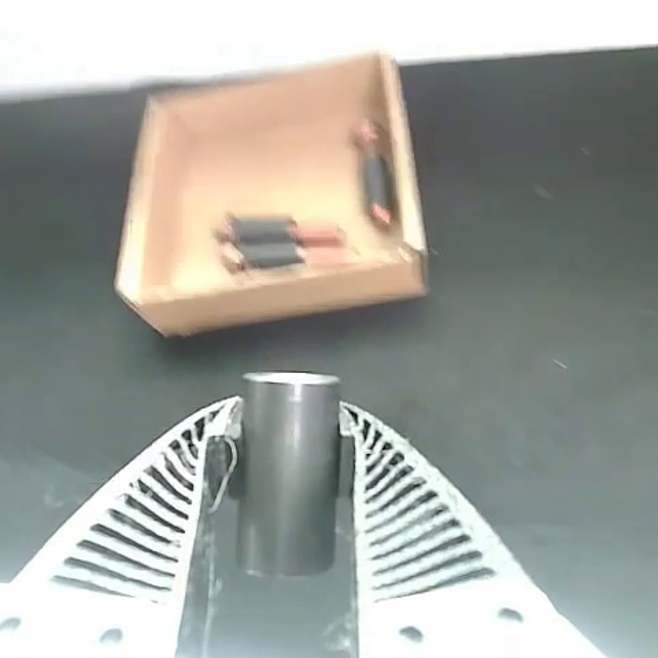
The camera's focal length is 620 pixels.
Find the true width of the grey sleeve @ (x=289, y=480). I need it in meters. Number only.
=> 0.019
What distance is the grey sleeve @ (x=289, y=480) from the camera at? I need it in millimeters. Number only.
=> 119
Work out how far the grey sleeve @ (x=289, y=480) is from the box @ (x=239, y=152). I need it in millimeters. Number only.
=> 351
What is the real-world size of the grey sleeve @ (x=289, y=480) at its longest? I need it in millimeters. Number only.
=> 38
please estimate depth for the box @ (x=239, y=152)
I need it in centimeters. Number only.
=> 43.4
